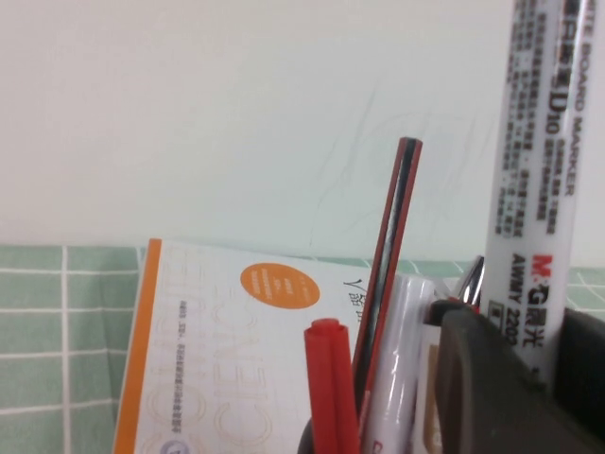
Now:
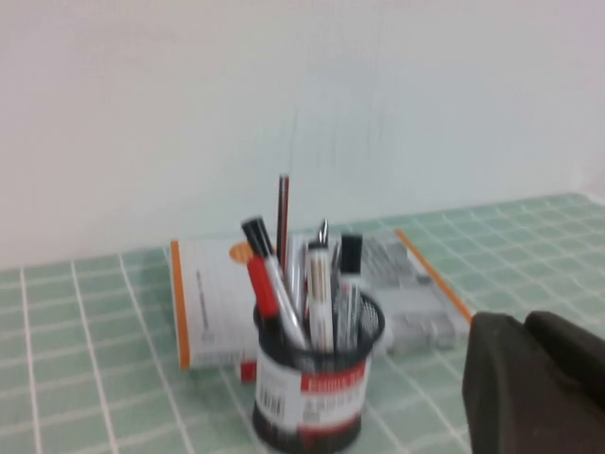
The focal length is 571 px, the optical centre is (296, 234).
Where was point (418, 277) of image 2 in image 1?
hidden
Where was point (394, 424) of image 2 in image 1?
out of view
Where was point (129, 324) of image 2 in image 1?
[41, 382]
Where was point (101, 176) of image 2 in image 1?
[53, 114]
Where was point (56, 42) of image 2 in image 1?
out of view
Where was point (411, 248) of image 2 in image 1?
hidden
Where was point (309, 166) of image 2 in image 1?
[381, 166]
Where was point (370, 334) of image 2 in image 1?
out of view
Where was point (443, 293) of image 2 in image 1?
hidden
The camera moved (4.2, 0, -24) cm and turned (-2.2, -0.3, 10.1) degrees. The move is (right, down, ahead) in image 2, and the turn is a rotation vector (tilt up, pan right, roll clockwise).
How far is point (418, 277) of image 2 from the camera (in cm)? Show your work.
Match in image 1: hidden, so can't triangulate
Depth: about 59.0 cm
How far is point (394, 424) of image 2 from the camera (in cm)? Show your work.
Match in image 1: out of view, so can't triangulate
Depth: about 44.5 cm
